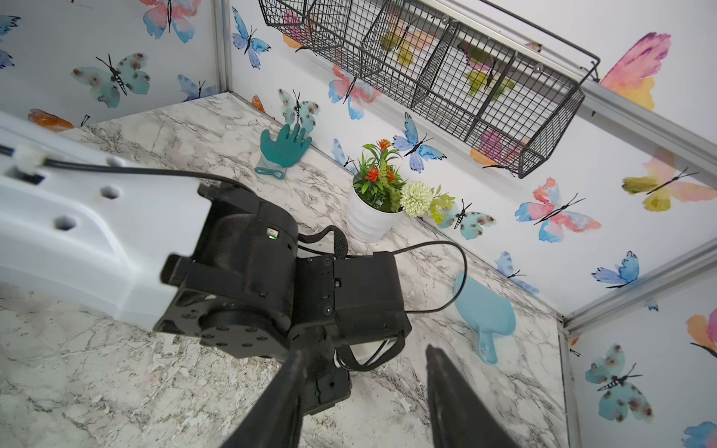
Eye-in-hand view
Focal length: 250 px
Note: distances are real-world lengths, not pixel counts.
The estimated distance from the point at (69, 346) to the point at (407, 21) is 712 mm.
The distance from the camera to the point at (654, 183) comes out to 454 mm.
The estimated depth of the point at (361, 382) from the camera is 390 mm.
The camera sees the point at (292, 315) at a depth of 160 mm.
